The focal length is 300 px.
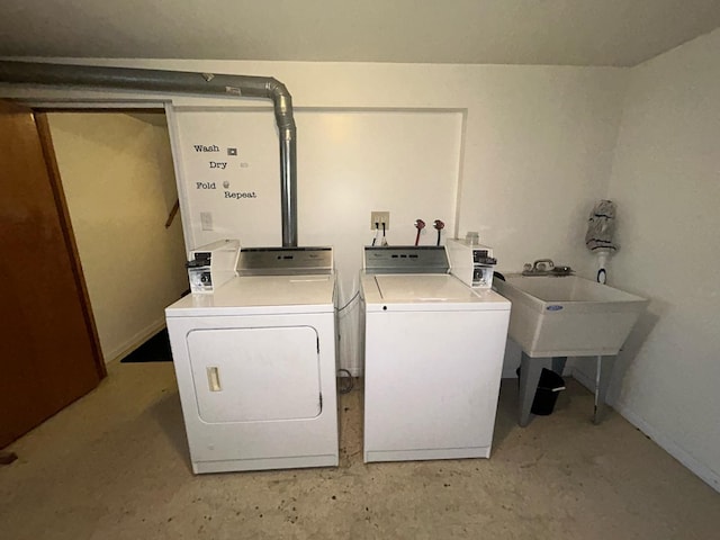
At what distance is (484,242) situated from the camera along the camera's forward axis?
2184mm

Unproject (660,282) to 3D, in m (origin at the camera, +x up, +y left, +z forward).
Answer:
(-0.07, -1.73, 1.74)

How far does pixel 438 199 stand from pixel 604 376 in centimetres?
152

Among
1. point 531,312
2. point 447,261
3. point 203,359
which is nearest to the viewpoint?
point 203,359

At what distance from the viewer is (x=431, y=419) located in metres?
1.56

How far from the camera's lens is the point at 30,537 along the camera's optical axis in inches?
50.7

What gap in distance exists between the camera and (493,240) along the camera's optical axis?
7.18ft

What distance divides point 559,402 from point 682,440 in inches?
23.3

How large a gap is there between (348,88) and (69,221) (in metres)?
2.12

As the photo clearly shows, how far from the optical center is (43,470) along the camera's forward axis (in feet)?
5.24

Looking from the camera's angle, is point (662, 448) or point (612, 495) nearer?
point (612, 495)

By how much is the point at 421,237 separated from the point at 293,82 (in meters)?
1.31

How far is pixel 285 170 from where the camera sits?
6.34 ft

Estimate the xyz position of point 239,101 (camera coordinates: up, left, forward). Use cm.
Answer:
(107, 77, 193)

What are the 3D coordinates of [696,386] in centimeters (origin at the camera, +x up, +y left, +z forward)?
(-60, -174, 157)

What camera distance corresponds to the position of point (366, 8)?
135 centimetres

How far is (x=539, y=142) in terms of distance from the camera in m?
2.03

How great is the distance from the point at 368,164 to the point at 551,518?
2127mm

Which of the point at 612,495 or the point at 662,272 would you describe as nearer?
the point at 612,495

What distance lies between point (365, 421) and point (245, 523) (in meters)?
0.67

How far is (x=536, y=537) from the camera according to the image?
128 centimetres

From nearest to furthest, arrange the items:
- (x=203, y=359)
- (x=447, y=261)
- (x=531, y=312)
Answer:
(x=203, y=359) < (x=531, y=312) < (x=447, y=261)

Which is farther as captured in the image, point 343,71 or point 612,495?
point 343,71
